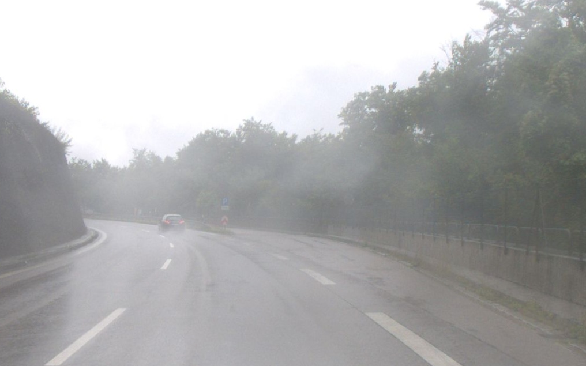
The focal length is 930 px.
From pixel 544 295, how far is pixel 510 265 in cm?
578

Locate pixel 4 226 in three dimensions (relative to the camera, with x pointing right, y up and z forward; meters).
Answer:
(-9.97, -1.42, 31.87)

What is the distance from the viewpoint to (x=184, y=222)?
72521mm

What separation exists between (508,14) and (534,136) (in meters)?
36.2

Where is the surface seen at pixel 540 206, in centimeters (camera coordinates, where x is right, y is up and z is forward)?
(747, -68, 2835)

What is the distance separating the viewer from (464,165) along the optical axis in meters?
56.0

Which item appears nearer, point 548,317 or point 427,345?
point 427,345

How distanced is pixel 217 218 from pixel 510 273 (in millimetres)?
54572

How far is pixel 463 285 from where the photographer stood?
20407mm

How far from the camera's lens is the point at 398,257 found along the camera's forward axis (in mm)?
34255

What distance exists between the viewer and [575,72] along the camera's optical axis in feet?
90.9

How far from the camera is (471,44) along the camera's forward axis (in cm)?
6310

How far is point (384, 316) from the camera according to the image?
13912 millimetres

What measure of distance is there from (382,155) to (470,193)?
76.9 ft

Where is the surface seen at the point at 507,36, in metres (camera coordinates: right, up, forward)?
(14.12, 9.17, 61.97)

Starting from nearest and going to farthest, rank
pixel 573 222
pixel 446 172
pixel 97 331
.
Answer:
1. pixel 97 331
2. pixel 573 222
3. pixel 446 172

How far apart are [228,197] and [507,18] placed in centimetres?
2508

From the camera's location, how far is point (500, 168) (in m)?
46.0

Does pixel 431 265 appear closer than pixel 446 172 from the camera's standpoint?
Yes

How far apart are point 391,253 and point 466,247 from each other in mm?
11275

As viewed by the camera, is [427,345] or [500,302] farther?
[500,302]

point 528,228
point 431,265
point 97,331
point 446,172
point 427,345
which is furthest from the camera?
point 446,172

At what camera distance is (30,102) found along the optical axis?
48.6 meters
